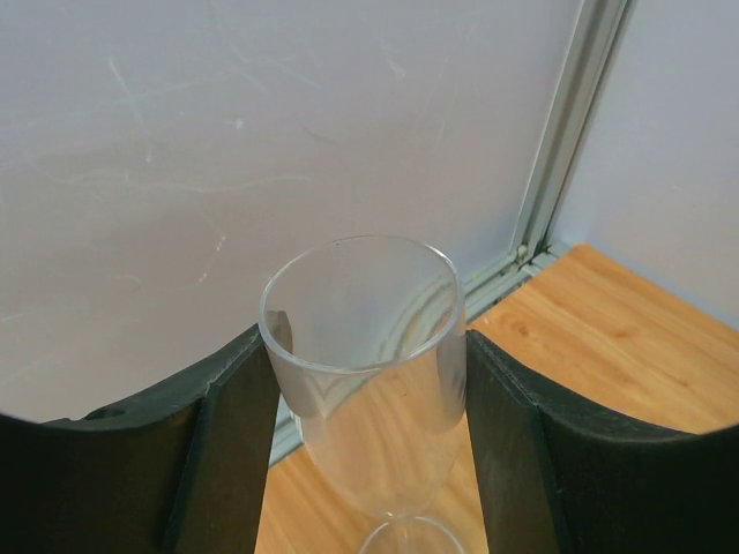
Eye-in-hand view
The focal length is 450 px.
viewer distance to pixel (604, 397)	353 millimetres
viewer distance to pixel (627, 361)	379 millimetres
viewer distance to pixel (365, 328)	151 millimetres
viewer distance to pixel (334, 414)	110 millimetres
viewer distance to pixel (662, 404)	350 millimetres
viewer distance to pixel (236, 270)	274 millimetres
